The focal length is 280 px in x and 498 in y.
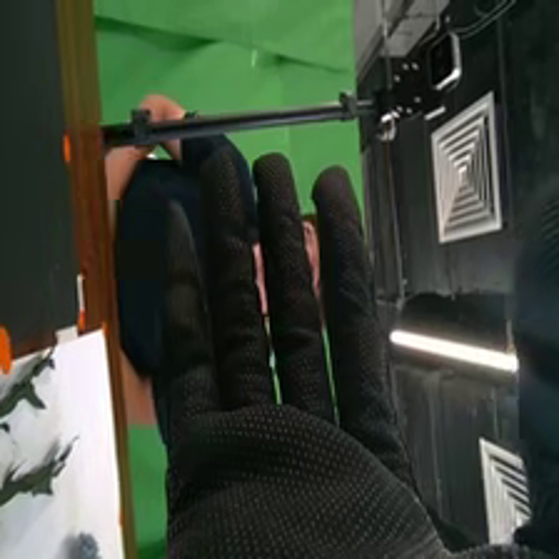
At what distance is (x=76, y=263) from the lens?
323mm

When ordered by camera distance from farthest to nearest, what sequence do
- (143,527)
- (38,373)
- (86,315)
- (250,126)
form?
(143,527) > (250,126) > (86,315) > (38,373)

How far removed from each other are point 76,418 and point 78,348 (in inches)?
1.70

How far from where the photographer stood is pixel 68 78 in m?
0.348

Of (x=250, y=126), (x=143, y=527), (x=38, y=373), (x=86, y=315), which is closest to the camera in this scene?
(x=38, y=373)

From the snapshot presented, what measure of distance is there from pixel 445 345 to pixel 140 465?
151.0 cm

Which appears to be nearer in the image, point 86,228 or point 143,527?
point 86,228

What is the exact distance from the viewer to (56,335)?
0.891ft

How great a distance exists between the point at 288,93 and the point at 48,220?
4.641 ft

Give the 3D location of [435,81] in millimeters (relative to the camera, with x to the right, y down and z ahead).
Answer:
(257, -186, 469)

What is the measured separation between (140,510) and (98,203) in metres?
0.997

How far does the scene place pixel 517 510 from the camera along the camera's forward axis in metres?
1.286

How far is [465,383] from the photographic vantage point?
147.7 cm

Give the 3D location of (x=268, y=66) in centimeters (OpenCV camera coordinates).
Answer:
(-7.4, -63.3, 149.3)

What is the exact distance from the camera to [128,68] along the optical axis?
1.302m

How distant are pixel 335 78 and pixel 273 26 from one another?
1.294ft

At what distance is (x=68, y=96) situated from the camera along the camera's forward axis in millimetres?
344

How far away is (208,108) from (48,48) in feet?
3.658

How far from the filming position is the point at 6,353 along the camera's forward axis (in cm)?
20.9

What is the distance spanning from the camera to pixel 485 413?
1.398 metres

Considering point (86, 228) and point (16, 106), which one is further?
point (86, 228)

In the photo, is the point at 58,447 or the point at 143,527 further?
the point at 143,527

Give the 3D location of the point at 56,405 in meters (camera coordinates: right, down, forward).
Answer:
(-0.212, 0.067, 0.262)
